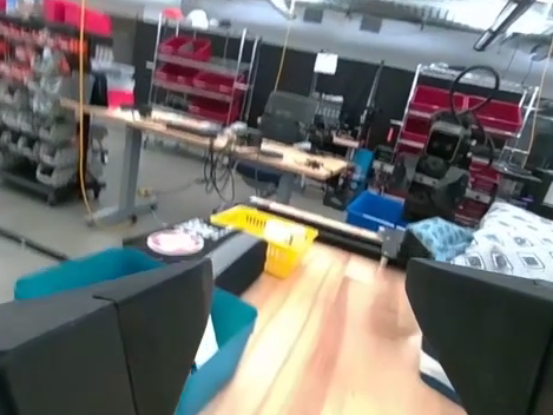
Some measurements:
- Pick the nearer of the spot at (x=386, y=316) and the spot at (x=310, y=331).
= spot at (x=310, y=331)
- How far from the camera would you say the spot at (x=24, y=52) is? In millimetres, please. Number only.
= 2578
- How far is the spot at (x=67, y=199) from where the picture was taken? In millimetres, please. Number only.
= 2829
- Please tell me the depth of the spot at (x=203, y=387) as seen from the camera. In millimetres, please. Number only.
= 304
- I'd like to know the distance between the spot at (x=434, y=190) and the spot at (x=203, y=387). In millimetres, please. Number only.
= 387
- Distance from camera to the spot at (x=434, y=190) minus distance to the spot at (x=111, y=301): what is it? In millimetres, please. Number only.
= 455
